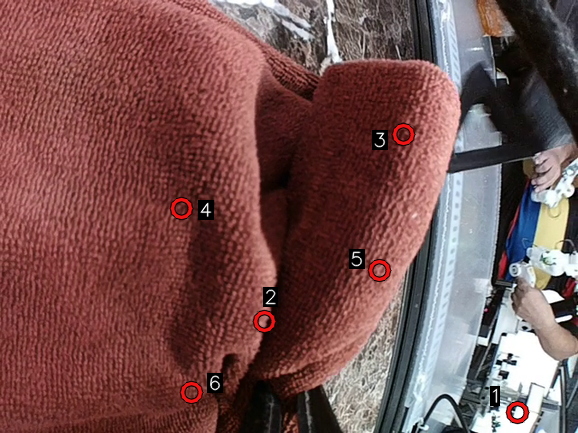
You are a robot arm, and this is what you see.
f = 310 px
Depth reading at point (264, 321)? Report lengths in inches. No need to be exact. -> ~3 inches.
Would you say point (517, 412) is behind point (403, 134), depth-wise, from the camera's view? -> Yes.
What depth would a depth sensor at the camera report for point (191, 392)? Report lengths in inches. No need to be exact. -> ~3 inches.
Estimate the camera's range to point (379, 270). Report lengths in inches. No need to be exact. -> ~3 inches.
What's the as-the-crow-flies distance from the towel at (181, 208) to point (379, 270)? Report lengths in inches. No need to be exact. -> ~2 inches.
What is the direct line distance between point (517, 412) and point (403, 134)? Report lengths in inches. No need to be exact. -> ~138 inches.
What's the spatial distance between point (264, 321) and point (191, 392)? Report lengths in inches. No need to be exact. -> ~1 inch.
